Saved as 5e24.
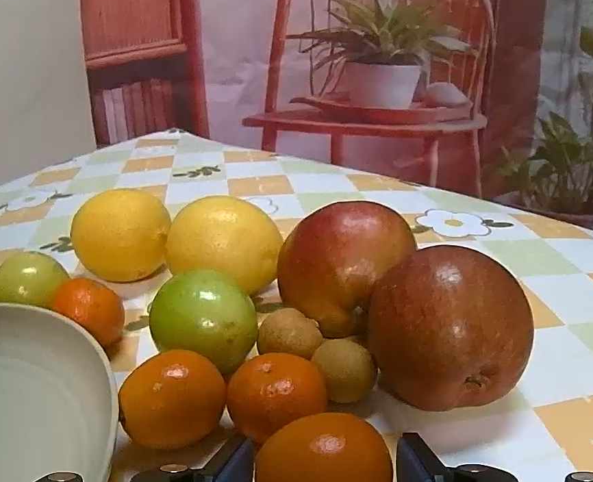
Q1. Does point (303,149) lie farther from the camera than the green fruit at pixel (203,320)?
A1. Yes

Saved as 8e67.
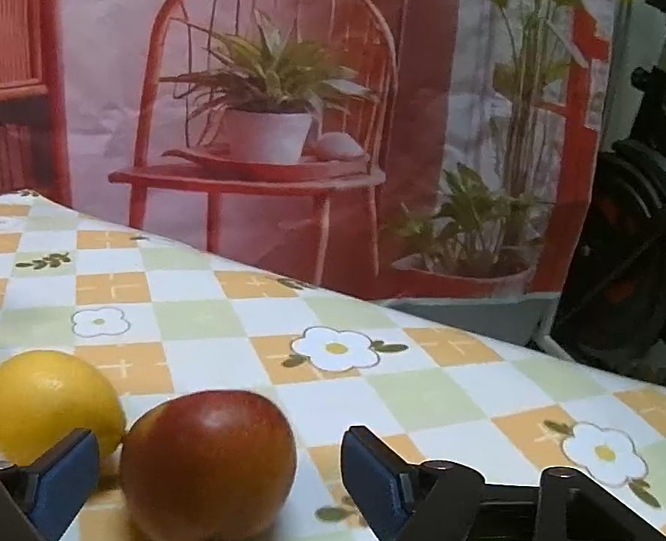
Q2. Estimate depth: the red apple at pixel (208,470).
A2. Approx. 0.177 m

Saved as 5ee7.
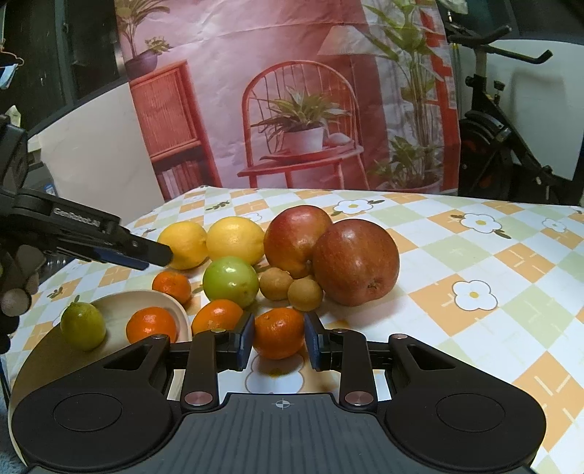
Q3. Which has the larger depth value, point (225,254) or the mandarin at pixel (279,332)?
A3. Point (225,254)

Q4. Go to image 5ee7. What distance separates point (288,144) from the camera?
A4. Approx. 0.865 m

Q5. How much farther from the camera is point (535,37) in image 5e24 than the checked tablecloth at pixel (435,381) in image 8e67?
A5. 0.534 m

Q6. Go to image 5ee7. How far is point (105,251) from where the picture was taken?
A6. Approx. 0.170 m

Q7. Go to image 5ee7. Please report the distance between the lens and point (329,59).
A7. Approx. 0.737 m

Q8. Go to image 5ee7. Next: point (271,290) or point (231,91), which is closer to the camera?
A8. Point (271,290)

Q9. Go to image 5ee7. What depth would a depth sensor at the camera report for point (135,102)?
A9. Approx. 0.694 m

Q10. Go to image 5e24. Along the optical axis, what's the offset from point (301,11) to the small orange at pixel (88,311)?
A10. Approx. -0.601 m

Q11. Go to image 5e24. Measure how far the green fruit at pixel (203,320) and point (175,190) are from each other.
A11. Approx. 0.277 m

